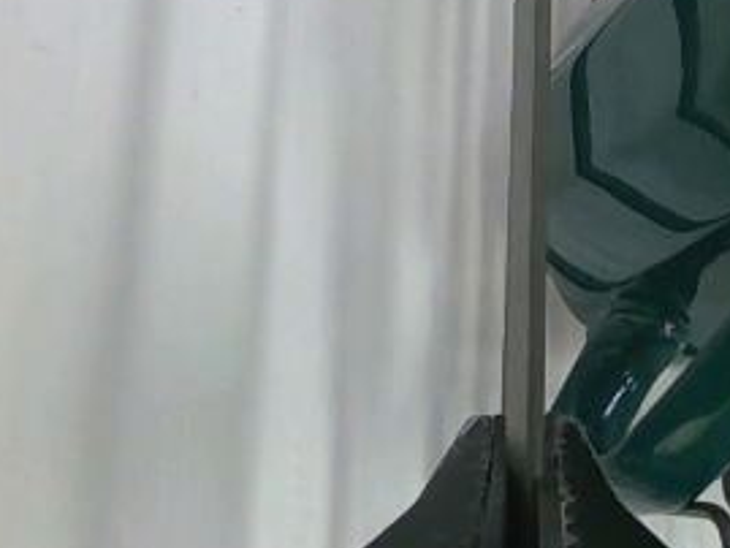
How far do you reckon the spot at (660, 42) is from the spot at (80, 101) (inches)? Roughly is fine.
5

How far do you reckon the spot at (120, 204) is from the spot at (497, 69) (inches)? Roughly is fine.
3

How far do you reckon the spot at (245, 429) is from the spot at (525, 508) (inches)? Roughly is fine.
5

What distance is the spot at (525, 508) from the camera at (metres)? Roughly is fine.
0.11

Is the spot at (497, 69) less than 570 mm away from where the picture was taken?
Yes

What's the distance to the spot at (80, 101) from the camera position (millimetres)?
229

